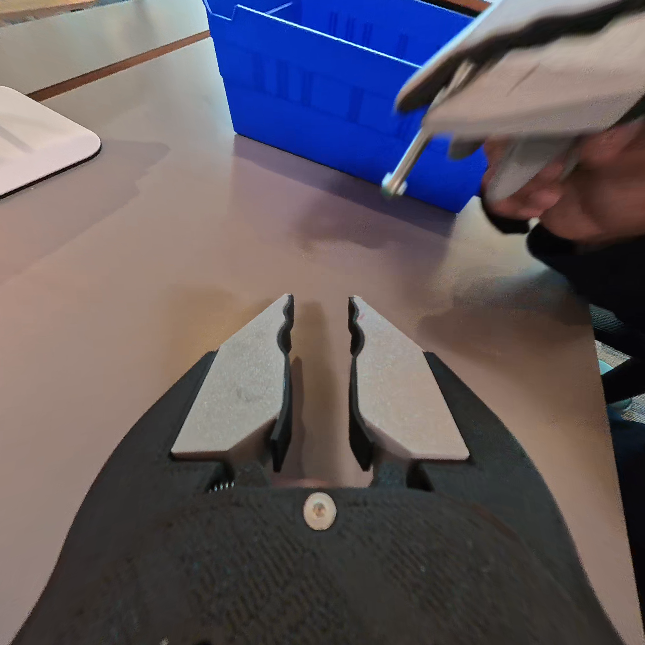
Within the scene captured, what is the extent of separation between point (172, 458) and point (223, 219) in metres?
0.219

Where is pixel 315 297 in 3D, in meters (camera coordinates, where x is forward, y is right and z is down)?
(0.209, -0.005, -0.019)

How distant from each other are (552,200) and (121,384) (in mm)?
269

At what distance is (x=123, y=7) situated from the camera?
1.467 feet

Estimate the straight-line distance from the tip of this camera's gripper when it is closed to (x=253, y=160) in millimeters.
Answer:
219

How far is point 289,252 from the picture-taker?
0.749ft

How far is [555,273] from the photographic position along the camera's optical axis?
26.4 cm

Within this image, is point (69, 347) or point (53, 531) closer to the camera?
point (53, 531)

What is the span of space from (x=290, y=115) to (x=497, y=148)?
0.197 metres

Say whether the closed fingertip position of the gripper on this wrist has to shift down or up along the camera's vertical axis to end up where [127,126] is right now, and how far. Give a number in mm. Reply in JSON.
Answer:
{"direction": "up", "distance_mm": 192}

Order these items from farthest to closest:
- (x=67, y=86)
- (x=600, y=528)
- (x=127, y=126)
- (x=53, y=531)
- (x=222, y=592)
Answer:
1. (x=67, y=86)
2. (x=127, y=126)
3. (x=600, y=528)
4. (x=53, y=531)
5. (x=222, y=592)

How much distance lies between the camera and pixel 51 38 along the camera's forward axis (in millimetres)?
357

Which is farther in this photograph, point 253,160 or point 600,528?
point 253,160

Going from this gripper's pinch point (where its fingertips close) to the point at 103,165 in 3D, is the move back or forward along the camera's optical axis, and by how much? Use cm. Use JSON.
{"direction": "forward", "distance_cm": 9.7}

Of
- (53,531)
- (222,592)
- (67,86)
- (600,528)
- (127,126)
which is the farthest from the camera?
(67,86)

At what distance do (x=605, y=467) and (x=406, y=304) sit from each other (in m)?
0.162

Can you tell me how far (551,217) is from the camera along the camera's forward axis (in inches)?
7.19

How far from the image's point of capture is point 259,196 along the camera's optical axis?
10.20 inches

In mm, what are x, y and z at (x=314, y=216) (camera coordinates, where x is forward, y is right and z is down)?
(257, -7, -100)

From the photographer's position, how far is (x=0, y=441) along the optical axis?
0.136m

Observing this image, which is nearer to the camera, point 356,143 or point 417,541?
point 417,541

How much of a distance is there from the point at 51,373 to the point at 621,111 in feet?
0.908

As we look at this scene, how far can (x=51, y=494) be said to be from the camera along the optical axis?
12.8 centimetres

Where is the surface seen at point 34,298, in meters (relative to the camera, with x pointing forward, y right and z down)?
(0.176, -0.187, -0.016)

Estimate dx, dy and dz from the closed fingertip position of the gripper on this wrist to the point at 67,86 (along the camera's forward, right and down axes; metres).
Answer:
(0.153, -0.288, -0.252)

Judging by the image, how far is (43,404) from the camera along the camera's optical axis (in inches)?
5.77

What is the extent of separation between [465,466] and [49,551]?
0.176 metres
